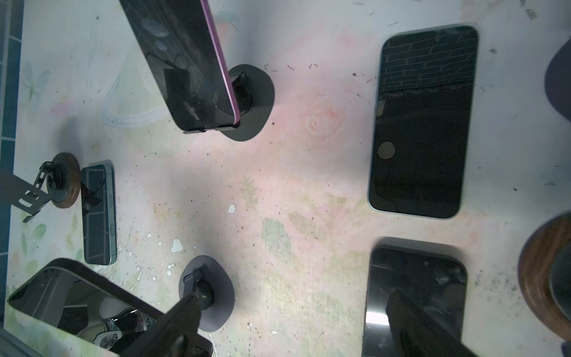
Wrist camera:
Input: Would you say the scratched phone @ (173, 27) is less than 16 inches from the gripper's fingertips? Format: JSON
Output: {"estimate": true}
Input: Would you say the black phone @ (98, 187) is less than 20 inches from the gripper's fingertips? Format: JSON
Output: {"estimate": true}
